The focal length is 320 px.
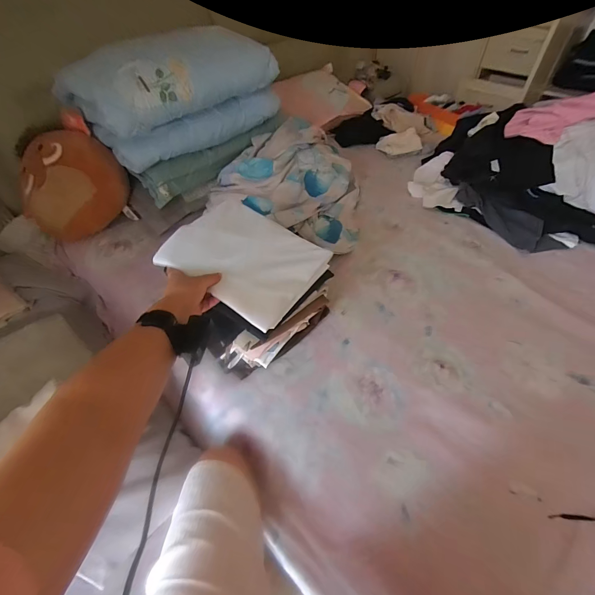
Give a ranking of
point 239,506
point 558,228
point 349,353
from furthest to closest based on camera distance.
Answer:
point 558,228 > point 349,353 > point 239,506

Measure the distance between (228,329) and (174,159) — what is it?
70.2cm

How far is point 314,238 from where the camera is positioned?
3.178ft

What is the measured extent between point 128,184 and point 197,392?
73.1 cm

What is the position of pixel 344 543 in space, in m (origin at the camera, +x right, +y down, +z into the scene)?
(0.080, 0.421, 0.553)

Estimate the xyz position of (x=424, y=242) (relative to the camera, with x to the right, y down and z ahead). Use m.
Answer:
(0.405, -0.176, 1.032)

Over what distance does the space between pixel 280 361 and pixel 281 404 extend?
9.8 cm

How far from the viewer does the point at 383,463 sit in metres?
0.597

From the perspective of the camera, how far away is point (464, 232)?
104.3 cm

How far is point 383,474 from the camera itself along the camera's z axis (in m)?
0.586

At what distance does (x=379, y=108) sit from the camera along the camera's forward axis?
1.562 m

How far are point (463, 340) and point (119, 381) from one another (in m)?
0.718

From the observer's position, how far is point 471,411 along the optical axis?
64.2 centimetres

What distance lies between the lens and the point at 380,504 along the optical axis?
0.565 meters

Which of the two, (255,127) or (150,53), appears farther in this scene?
(255,127)

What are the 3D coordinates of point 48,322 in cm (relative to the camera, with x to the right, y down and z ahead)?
(-62.0, 6.2, 80.7)

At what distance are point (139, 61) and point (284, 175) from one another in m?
0.485

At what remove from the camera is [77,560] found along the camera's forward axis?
24.6 centimetres

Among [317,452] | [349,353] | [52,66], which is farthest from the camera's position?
[52,66]

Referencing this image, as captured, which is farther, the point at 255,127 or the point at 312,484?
the point at 255,127

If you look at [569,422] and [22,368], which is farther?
[22,368]

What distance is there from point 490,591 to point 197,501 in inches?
18.50

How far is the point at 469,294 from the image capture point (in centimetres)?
85.8
